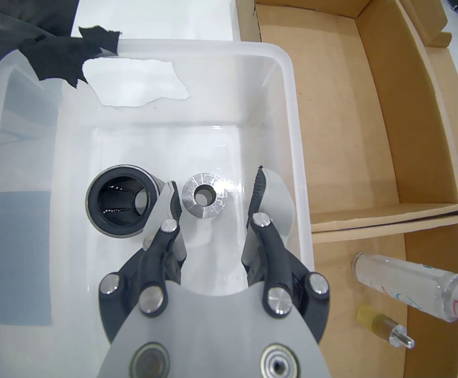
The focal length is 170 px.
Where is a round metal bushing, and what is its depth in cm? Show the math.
Location: (204, 194)
Opposite edges: (204, 173), (204, 218)
Apparent size = 218 - 173 = 45 px
Actual size: about 3.8 cm
Depth = focal length * actual size / apparent size = 170 * 3.8 / 45 = 14.4 cm
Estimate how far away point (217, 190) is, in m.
0.14
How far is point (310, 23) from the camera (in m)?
0.24
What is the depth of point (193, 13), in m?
0.23
